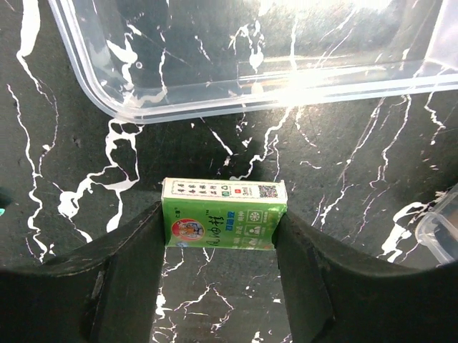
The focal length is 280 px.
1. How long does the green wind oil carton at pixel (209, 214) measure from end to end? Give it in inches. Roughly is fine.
Roughly 2 in.
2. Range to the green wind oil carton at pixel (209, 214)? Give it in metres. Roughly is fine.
About 0.13 m from the camera.
